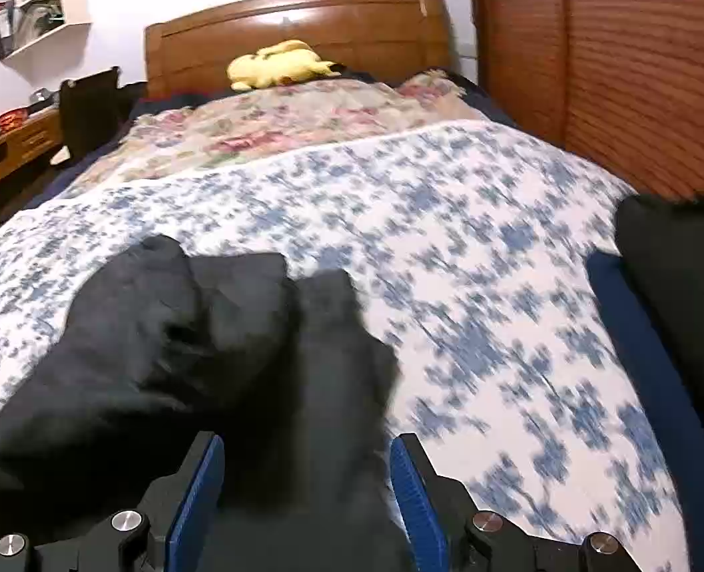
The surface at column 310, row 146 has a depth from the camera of 85.4 cm.
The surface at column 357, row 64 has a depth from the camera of 165.4 cm.
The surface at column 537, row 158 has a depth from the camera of 62.0 cm.
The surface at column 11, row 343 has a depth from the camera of 40.4 cm.
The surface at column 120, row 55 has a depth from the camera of 168.0 cm.
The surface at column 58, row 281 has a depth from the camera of 52.4 cm.
